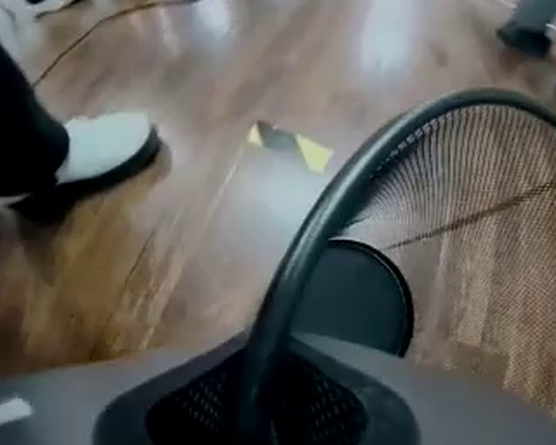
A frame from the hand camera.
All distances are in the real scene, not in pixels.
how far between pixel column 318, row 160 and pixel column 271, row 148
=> I get 0.076 meters.
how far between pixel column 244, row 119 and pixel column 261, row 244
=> I get 0.216 meters.
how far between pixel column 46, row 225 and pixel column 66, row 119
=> I get 0.228 meters.
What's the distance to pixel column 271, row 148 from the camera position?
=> Estimated at 0.402 meters.
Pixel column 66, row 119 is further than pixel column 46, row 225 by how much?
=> By about 0.067 meters.
